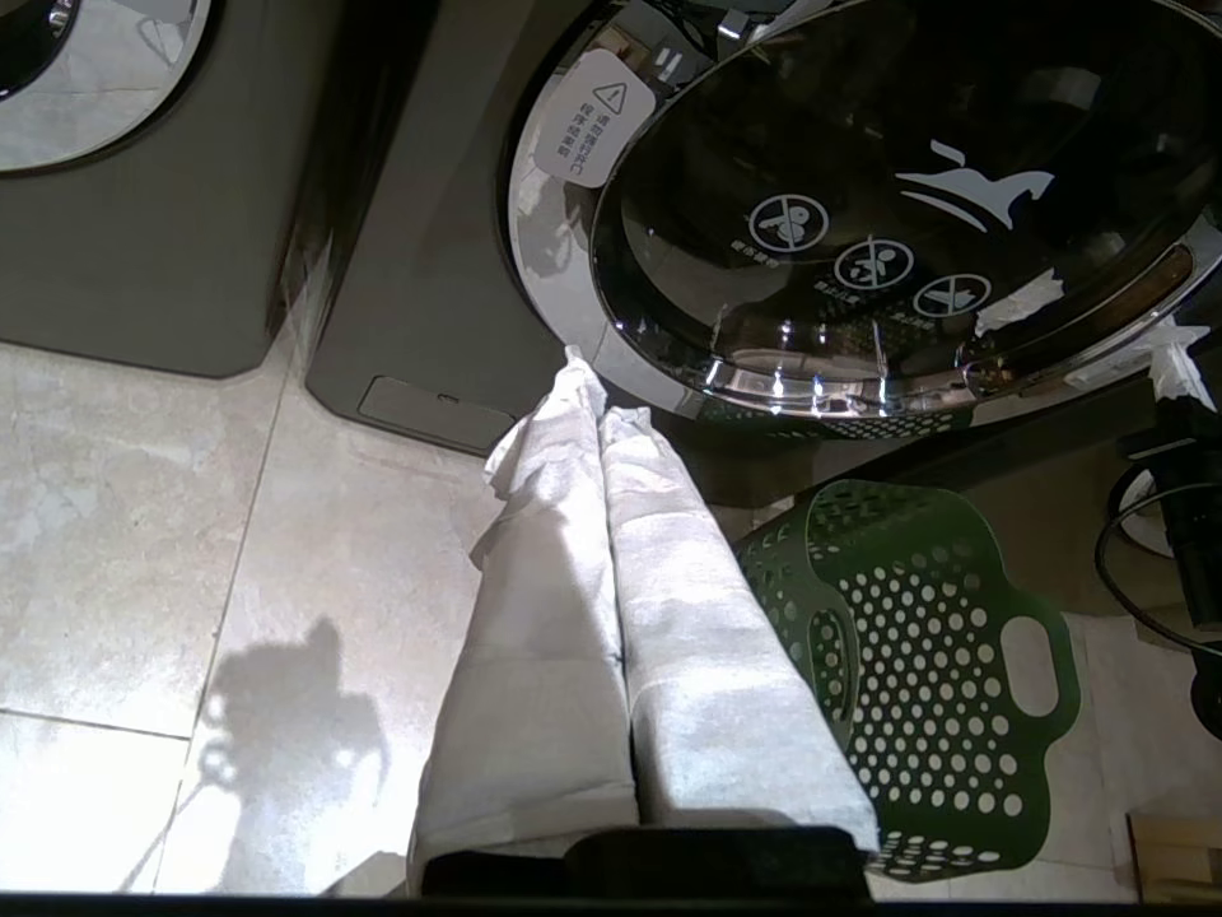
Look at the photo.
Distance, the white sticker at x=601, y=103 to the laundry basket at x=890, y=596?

around 0.776 m

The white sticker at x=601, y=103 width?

around 0.056 m

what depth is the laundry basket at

around 1.042 m

